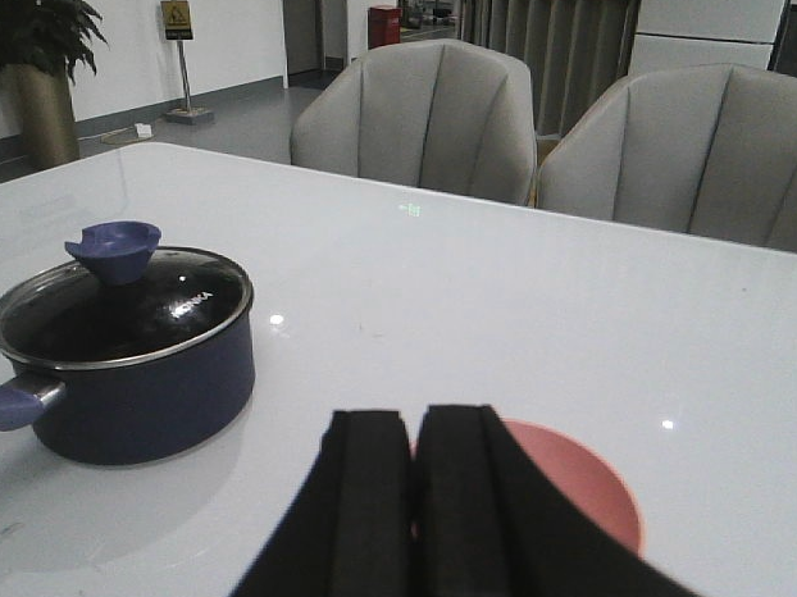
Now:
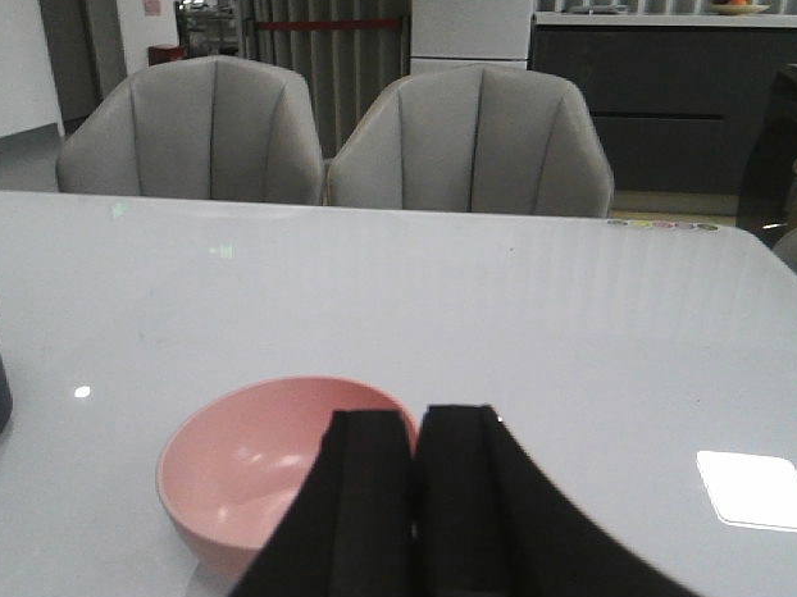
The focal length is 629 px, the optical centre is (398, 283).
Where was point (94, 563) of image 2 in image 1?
hidden
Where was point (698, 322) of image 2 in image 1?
out of view
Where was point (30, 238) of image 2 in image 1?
[269, 211]
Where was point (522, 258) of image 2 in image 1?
[754, 300]
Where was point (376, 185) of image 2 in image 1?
[587, 185]
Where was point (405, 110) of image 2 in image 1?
[633, 109]
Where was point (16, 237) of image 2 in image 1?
[257, 208]
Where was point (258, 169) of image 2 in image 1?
[468, 156]
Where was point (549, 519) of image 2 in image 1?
on the gripper
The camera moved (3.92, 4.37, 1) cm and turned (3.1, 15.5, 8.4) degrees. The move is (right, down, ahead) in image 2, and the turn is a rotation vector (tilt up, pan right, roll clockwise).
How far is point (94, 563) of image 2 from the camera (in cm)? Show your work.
Same point in image 1: hidden, so can't triangulate
Depth ~ 33.0 cm
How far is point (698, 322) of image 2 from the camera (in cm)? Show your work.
Same point in image 1: out of view, so can't triangulate
Depth ~ 58.6 cm
